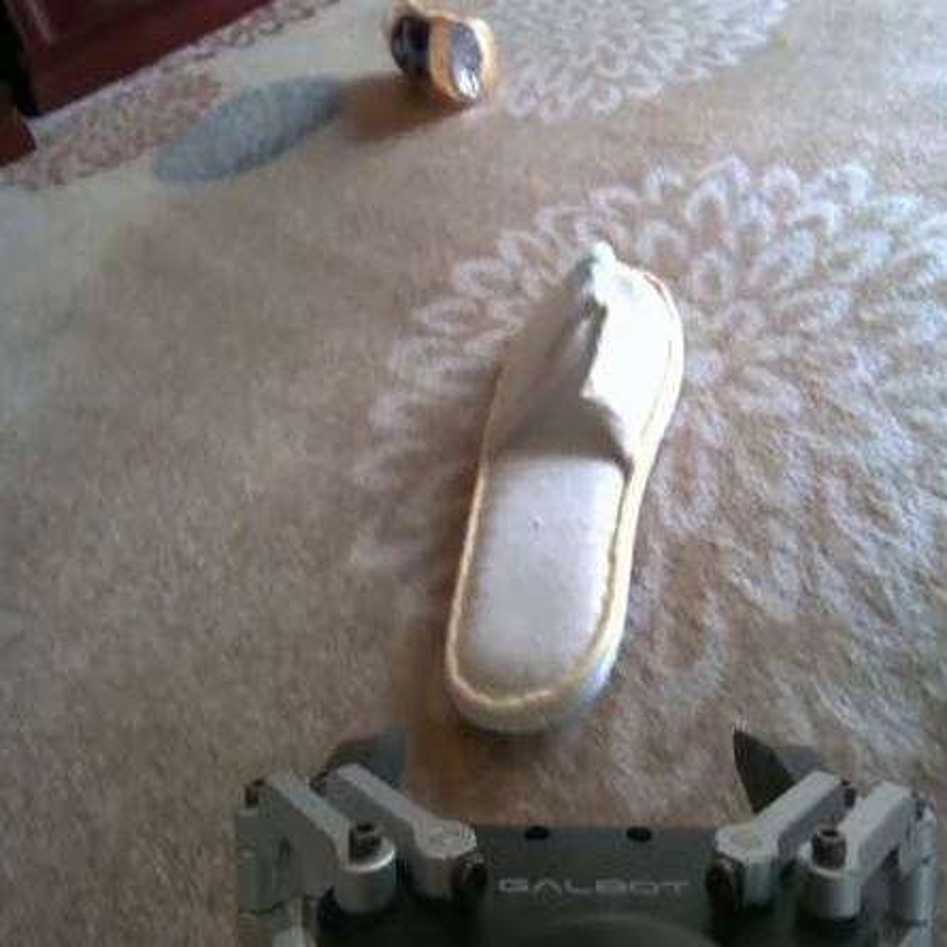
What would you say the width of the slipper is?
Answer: approx. 9.0 cm
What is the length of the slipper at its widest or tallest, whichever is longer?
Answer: approx. 24.0 cm
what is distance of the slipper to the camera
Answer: approx. 33.5 cm
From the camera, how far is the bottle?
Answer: approx. 72.7 cm
